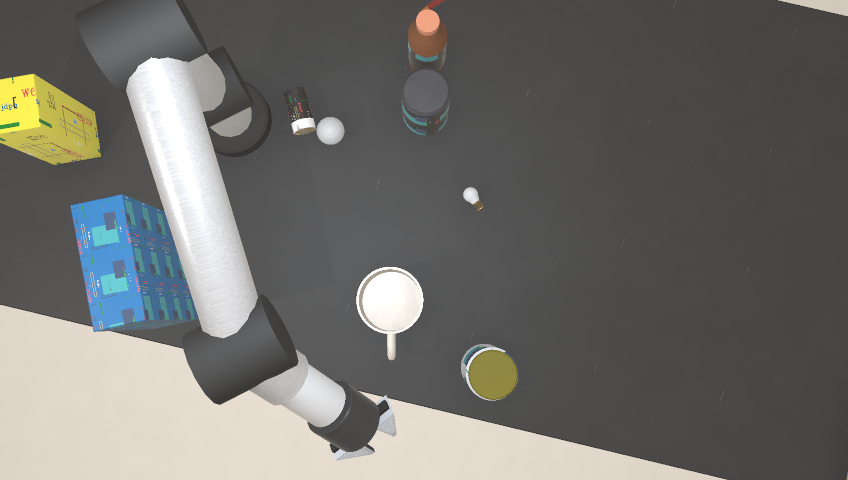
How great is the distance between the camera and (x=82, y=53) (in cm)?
119.0

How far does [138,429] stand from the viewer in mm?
1838

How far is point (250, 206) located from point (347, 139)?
0.562 ft

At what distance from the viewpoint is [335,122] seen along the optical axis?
1.15 m

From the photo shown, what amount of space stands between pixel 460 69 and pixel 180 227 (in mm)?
556

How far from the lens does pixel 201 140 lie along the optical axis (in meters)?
0.78

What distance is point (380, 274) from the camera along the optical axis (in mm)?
1158

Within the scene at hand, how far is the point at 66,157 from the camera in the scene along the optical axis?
1.15 m

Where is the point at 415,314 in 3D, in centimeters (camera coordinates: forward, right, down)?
(115.2, -1.2, 10.6)

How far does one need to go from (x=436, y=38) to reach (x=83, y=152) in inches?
20.54

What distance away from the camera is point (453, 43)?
1194 mm

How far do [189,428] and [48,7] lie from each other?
1.01m

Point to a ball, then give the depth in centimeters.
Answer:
[330,130], 114.1 centimeters

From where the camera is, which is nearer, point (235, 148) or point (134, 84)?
point (134, 84)

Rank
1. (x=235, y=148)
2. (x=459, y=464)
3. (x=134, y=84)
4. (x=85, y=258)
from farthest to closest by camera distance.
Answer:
(x=459, y=464) → (x=235, y=148) → (x=85, y=258) → (x=134, y=84)

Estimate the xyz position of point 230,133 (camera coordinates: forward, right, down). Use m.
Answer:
(1.126, -0.270, -0.149)

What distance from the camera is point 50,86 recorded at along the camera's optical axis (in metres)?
1.04

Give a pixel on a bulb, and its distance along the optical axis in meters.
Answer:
(472, 197), 1.153 meters

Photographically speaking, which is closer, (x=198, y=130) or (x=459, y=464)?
(x=198, y=130)
